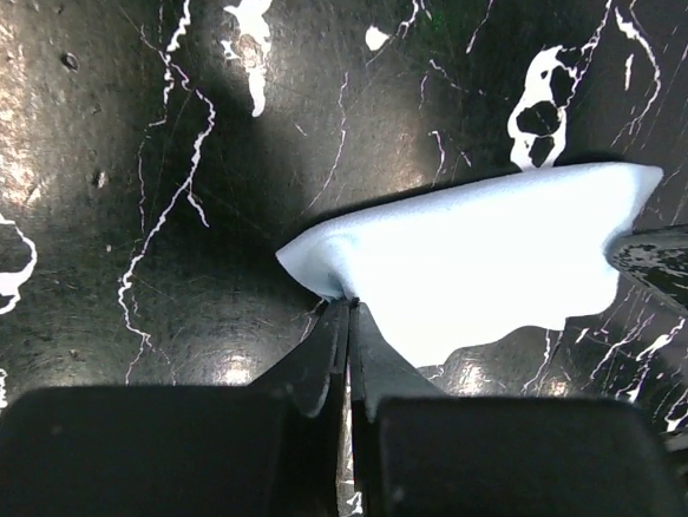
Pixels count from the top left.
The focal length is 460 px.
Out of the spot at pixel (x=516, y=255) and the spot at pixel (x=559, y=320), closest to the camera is the spot at pixel (x=516, y=255).
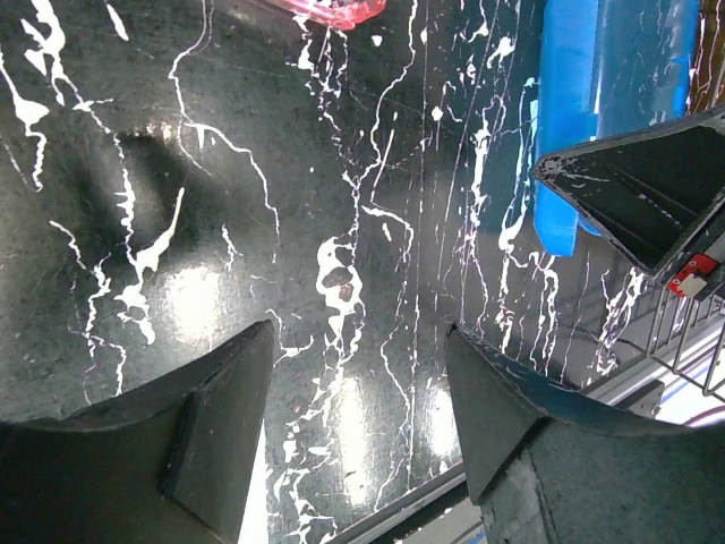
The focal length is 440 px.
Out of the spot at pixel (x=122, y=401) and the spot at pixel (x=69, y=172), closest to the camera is the spot at pixel (x=122, y=401).
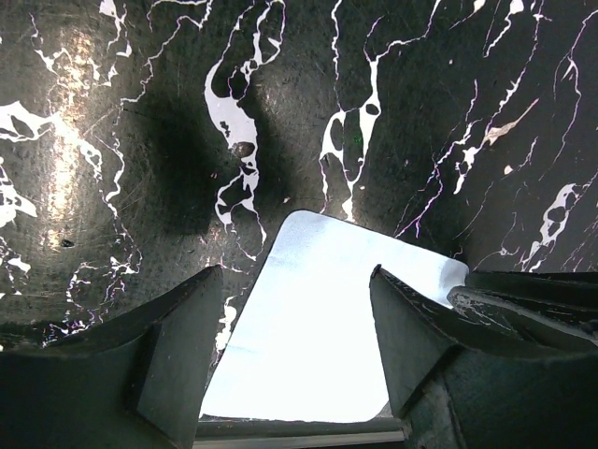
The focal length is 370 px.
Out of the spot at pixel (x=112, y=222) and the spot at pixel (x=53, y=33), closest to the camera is the spot at pixel (x=53, y=33).
